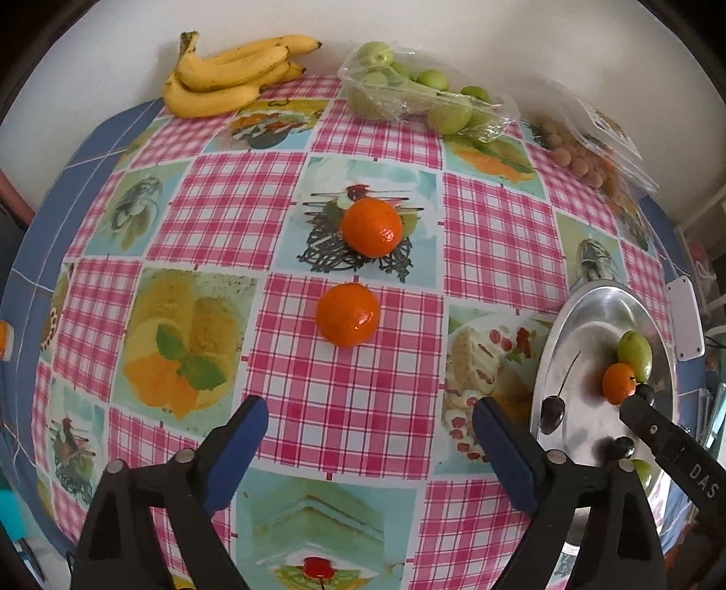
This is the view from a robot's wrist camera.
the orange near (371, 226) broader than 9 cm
No
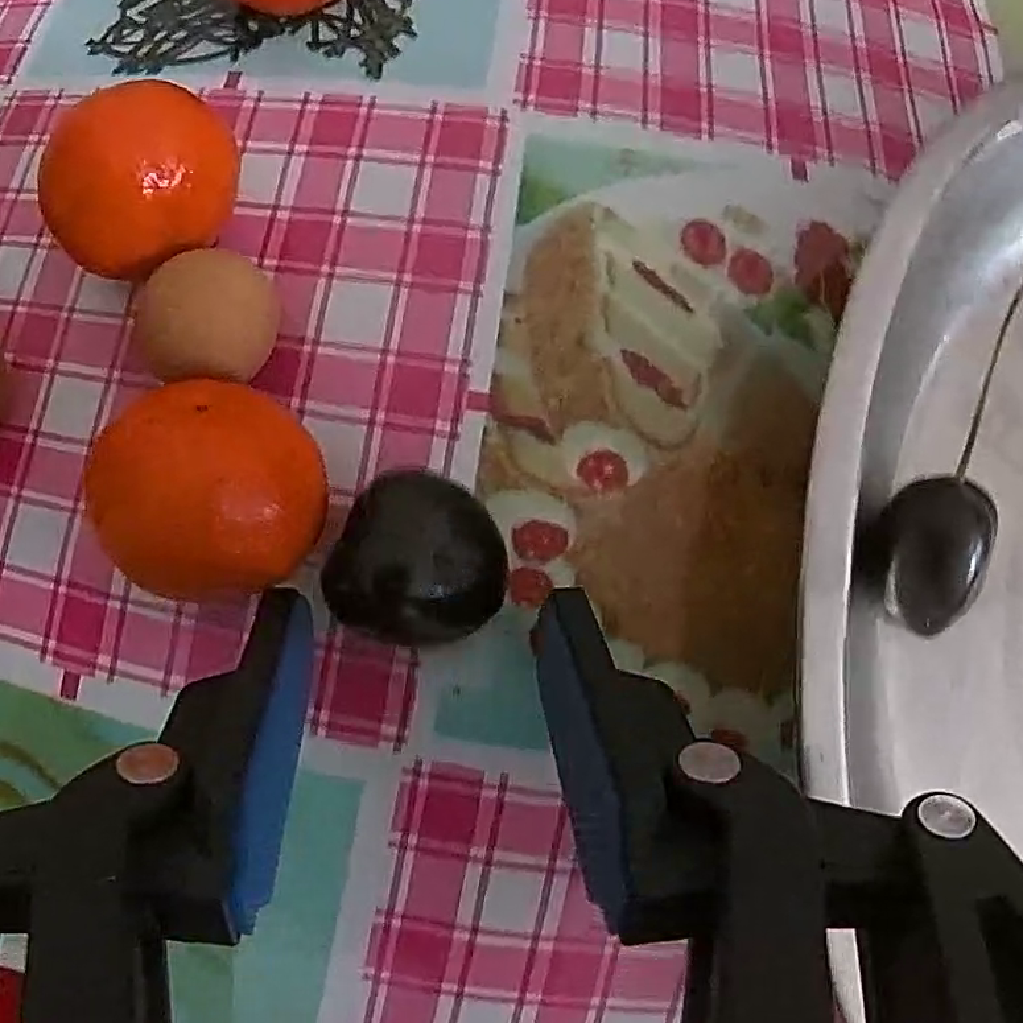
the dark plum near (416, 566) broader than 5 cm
No
